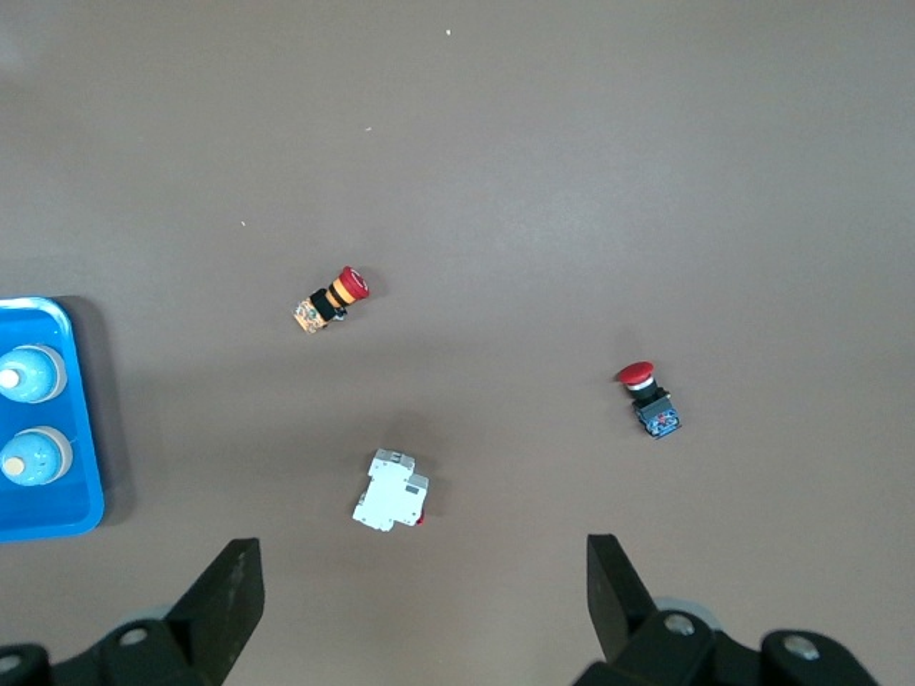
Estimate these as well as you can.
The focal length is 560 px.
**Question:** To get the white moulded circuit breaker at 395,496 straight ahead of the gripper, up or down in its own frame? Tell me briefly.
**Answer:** Go down.

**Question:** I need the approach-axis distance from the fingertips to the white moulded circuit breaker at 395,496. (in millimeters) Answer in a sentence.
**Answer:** The approach-axis offset between the TCP and the white moulded circuit breaker at 395,496 is 412mm.

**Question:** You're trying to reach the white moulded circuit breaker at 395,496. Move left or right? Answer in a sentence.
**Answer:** The lateral correction needed for the white moulded circuit breaker at 395,496 is to the left.

